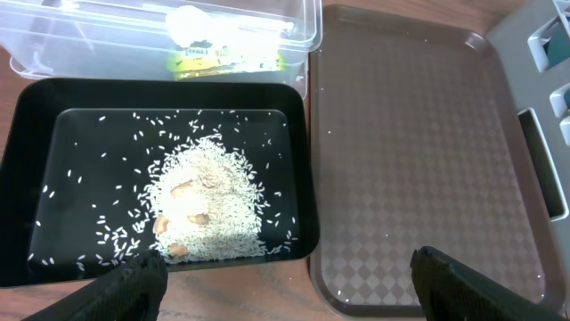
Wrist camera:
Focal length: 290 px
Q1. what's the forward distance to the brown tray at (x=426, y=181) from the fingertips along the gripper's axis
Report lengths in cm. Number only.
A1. 24

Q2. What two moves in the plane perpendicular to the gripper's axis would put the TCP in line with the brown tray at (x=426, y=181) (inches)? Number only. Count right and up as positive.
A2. [+7, -4]

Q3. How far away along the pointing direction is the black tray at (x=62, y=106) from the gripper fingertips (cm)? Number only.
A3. 22

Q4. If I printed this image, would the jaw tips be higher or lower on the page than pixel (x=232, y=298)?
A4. higher

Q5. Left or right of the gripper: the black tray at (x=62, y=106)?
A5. left

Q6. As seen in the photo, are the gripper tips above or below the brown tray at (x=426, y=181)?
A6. below

